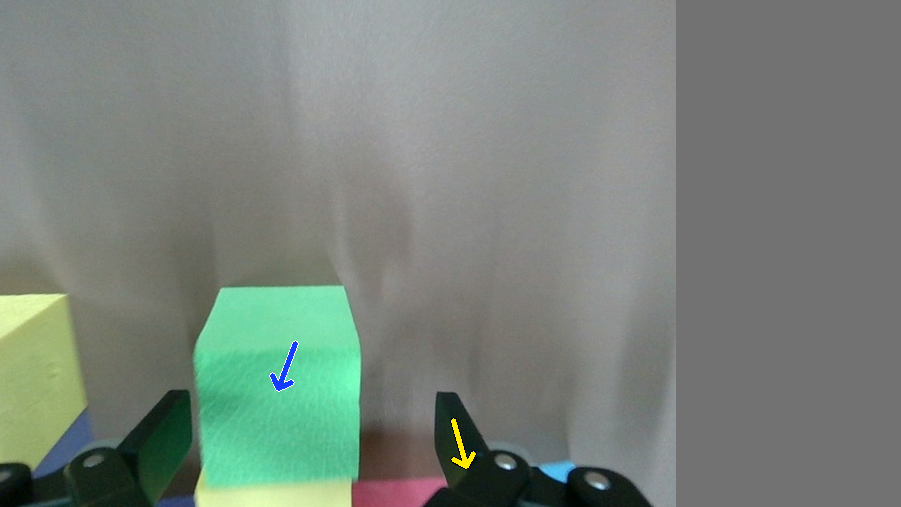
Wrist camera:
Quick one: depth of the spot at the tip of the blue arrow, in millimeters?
143
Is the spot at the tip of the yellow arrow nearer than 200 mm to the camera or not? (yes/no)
Yes.
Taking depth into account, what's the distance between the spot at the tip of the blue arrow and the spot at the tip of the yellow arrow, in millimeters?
65
